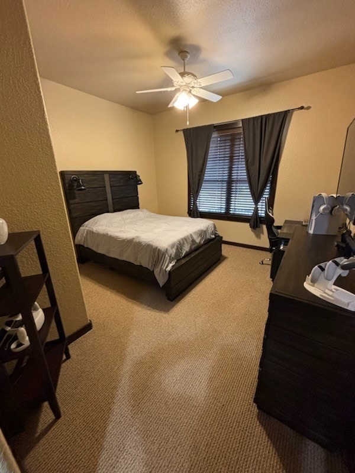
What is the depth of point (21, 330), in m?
1.059
